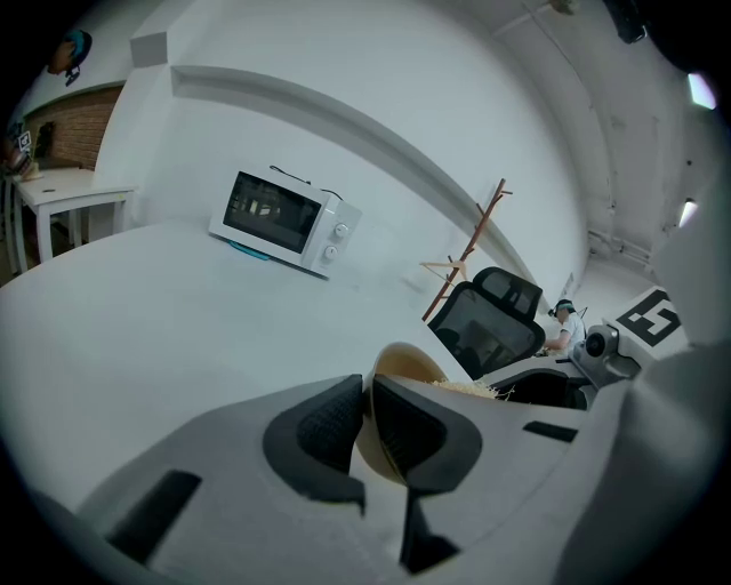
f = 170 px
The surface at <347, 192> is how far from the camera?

88.7 centimeters

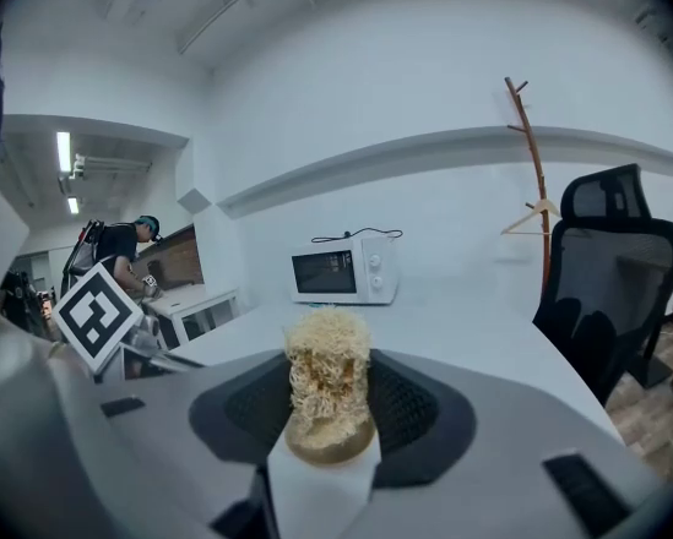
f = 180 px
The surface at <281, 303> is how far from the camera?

85.4 centimeters

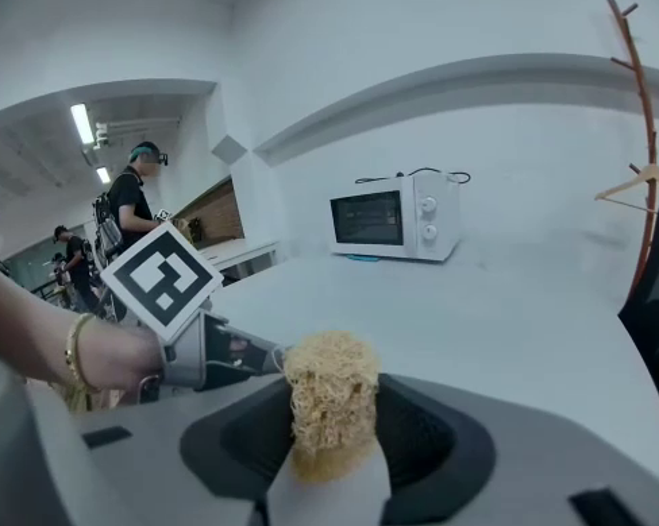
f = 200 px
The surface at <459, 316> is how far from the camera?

31.4 centimeters

